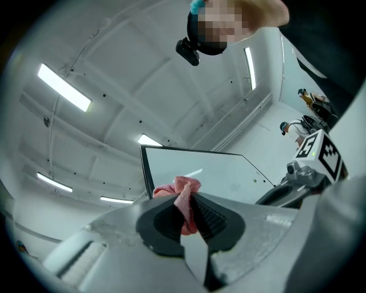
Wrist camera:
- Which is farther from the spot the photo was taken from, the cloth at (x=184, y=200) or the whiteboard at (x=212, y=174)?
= whiteboard
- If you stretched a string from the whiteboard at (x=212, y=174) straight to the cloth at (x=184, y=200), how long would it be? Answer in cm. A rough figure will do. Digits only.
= 34
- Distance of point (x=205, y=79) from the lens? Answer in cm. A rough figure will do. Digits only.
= 206
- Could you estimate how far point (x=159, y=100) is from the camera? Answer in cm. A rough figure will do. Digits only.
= 192
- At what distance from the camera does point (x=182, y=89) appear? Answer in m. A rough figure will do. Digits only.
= 1.99
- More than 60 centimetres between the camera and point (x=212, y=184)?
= no
